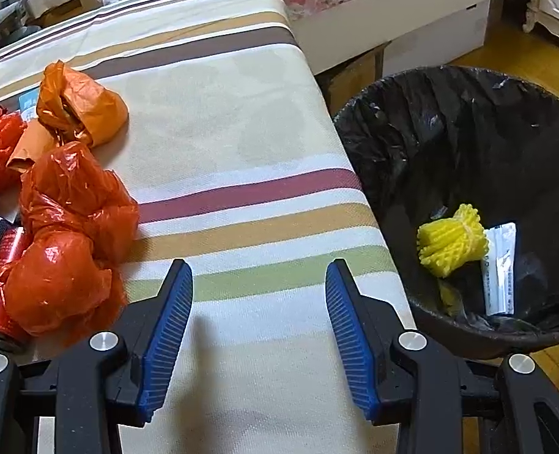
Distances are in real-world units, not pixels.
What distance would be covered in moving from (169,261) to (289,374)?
0.215ft

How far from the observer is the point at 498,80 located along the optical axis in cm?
30.4

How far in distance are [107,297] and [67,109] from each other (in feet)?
0.38

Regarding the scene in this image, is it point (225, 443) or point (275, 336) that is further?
point (275, 336)

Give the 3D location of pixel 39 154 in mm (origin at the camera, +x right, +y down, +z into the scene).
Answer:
(-121, -33, 160)

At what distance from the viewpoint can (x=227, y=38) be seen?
0.25 metres

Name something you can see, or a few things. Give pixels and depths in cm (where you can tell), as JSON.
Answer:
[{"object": "white wrapper", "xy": [501, 265], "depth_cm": 31.5}, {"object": "red plastic bag", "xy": [70, 247], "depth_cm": 11.6}, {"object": "black-lined bin", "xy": [492, 204], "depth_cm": 34.0}, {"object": "yellow foam net", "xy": [452, 244]}]

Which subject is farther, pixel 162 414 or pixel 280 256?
pixel 280 256

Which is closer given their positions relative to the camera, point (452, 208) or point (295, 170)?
point (295, 170)

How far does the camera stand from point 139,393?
69mm

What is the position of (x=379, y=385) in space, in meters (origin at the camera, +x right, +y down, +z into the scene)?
(0.021, 0.034, 0.074)

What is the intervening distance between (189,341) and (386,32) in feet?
3.32

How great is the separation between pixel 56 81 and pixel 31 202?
8.9cm

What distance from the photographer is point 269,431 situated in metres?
0.11

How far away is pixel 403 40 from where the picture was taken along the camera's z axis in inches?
39.85

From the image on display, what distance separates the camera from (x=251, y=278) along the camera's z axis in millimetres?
142

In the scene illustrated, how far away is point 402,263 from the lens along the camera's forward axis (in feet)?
1.10

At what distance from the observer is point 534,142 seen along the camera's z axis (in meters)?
0.30
